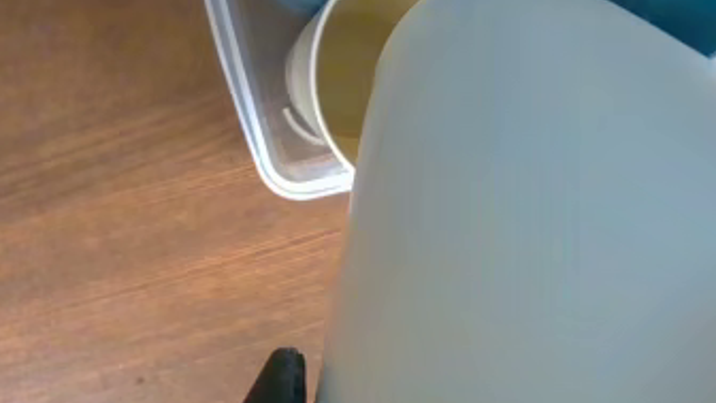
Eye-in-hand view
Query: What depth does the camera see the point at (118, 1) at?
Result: 38.3cm
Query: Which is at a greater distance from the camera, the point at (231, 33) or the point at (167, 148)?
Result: The point at (167, 148)
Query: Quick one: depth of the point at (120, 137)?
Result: 38.7cm
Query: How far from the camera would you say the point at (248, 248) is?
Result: 39.9cm
